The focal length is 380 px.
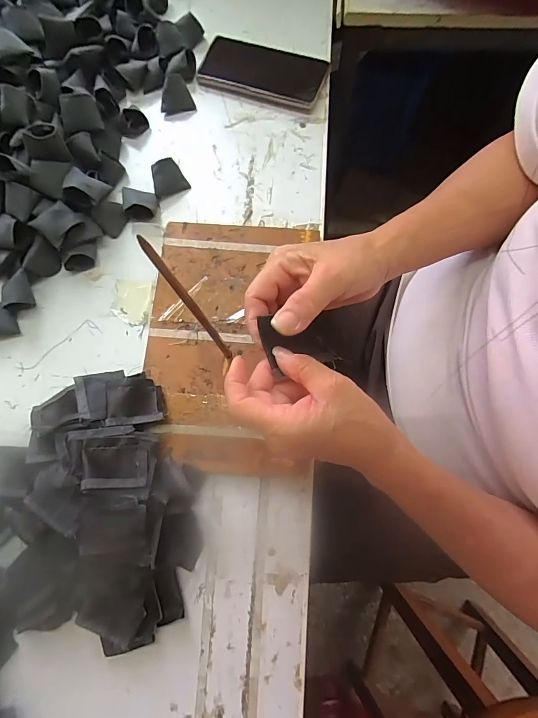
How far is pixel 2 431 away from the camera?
1.322 ft

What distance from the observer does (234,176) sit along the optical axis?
469 millimetres

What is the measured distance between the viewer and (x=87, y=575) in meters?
0.348

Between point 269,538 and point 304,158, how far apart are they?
1.429 ft

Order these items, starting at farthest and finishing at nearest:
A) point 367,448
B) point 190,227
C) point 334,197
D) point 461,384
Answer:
point 334,197 → point 190,227 → point 461,384 → point 367,448

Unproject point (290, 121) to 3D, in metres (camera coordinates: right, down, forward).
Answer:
(0.028, -0.301, 0.481)

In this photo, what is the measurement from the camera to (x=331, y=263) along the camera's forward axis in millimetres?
258

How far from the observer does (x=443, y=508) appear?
254 millimetres

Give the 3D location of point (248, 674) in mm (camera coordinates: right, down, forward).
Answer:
(-18, 286, 343)

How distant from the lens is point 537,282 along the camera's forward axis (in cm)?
24.7

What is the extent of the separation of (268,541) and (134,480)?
0.142 meters

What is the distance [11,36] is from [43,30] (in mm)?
40

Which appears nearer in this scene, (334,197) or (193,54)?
(193,54)

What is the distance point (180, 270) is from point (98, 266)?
4.07 inches

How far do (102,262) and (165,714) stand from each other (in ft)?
1.497

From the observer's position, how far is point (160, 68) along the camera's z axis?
0.489 meters

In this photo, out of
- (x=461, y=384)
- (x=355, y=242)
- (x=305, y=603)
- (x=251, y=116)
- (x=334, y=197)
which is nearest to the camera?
(x=355, y=242)

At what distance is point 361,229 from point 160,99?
73.3 centimetres

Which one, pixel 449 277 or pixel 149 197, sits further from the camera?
pixel 149 197

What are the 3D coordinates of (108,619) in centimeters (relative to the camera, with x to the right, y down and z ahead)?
(-14.3, 23.2, 33.9)

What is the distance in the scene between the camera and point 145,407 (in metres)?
0.379

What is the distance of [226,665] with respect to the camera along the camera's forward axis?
0.347 meters
